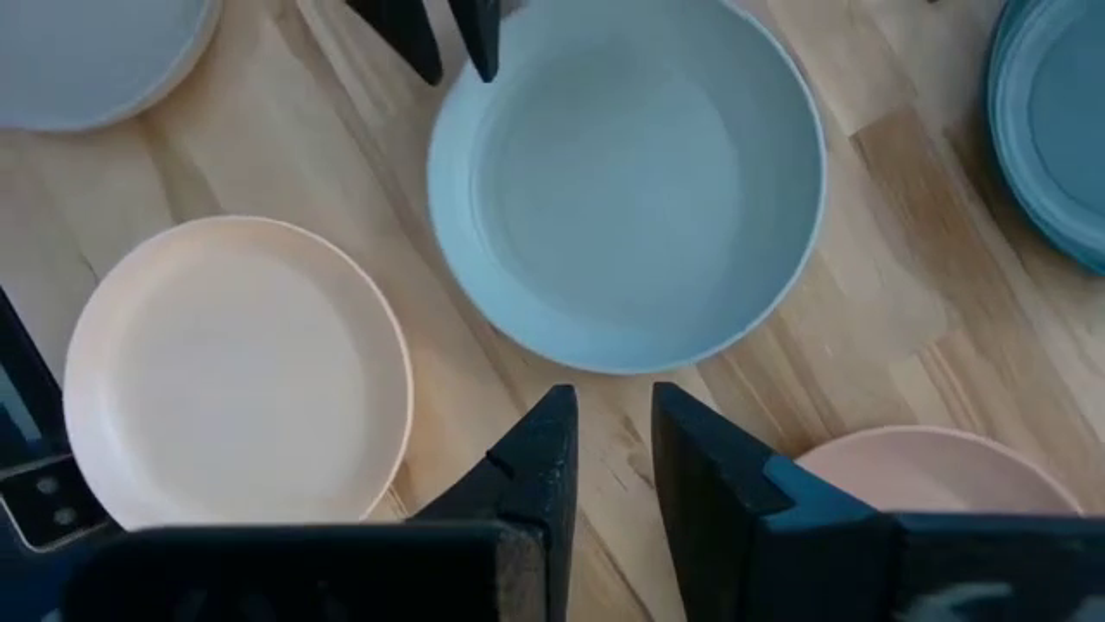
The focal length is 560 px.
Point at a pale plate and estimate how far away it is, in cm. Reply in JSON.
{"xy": [239, 361], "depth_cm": 31.1}
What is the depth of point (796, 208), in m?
0.281
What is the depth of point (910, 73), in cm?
29.6
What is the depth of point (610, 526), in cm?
30.5
